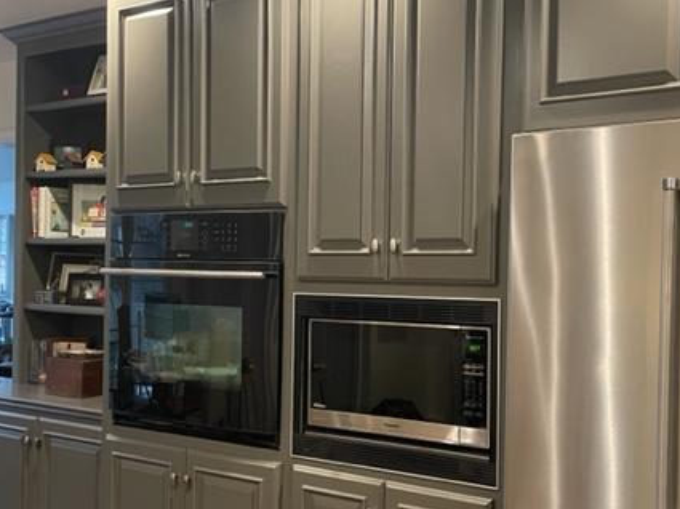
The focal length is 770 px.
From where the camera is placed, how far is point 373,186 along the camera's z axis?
227cm

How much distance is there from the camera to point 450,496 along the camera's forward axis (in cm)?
210

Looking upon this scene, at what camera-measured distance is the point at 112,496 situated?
113 inches

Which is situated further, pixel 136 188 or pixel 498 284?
pixel 136 188

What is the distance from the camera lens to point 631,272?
1.73 metres

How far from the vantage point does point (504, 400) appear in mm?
2010

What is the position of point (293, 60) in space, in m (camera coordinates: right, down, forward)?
(-0.14, -0.61, 2.46)

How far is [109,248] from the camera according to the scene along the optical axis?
2.94m

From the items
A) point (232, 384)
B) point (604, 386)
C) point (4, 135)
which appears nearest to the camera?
point (604, 386)

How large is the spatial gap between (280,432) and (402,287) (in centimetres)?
65

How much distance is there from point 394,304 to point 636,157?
0.81 meters

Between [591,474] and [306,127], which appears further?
[306,127]

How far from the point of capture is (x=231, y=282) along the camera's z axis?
8.48ft

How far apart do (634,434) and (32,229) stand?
10.5 ft

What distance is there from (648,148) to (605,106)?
0.21 m

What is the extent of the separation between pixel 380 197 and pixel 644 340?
87 cm

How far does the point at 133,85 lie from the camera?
2855 mm

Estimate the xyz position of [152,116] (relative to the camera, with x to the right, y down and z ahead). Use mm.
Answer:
(-662, -490, 2800)

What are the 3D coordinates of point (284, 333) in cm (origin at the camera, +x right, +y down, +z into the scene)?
(-18, 25, 247)

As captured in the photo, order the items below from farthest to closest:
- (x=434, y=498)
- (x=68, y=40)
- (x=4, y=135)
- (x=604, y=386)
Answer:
(x=4, y=135)
(x=68, y=40)
(x=434, y=498)
(x=604, y=386)

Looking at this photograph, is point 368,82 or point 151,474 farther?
point 151,474

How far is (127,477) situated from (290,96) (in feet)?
4.92

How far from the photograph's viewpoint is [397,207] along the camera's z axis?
222 cm
